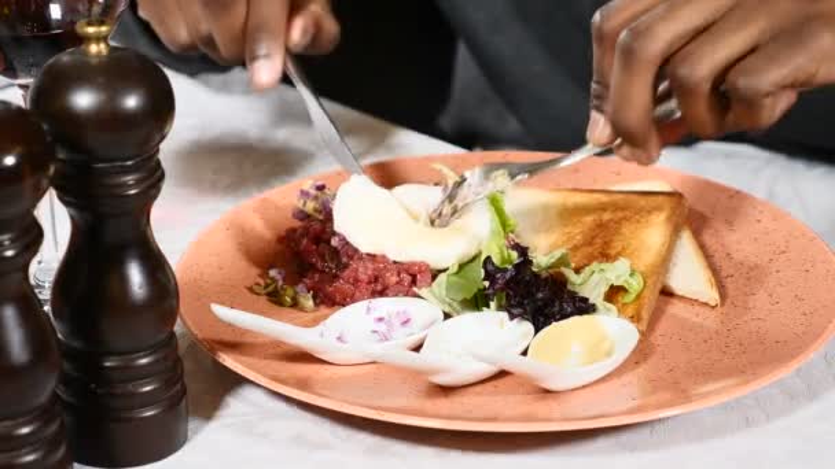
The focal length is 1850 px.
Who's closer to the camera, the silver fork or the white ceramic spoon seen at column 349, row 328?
The white ceramic spoon.
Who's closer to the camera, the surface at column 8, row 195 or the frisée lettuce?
The surface at column 8, row 195.
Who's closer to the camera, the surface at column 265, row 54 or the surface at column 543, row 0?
The surface at column 265, row 54.
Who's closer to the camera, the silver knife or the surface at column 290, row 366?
The surface at column 290, row 366.
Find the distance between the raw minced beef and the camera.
82.8 centimetres.
